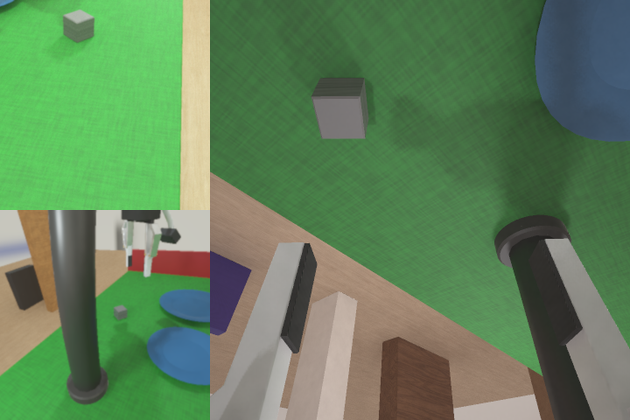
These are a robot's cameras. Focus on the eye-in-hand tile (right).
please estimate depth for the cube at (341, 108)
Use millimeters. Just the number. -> 219
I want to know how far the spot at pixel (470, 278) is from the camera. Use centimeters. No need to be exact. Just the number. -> 46
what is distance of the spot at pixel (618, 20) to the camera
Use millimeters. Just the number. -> 215
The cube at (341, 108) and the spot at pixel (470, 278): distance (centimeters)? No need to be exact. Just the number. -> 33
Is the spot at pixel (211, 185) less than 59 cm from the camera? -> Nope
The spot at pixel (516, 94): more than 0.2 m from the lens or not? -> Yep
